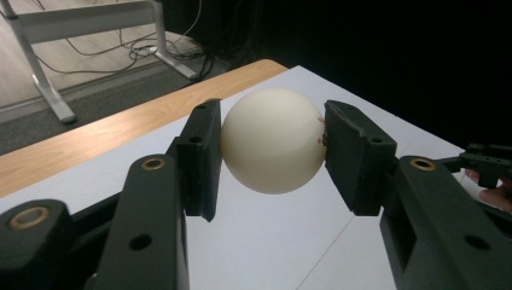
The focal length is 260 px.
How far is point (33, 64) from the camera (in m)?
1.36
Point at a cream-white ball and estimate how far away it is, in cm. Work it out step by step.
Position in the image: (274, 141)
Edges: (273, 88), (273, 193)
Apparent span = 193 - 88 = 105 px
Actual span ~ 4.5 cm
Distance = focal length * actual span / apparent span = 260 * 4.5 / 105 = 11.1 cm
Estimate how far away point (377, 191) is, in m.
0.09
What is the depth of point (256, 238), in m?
0.30
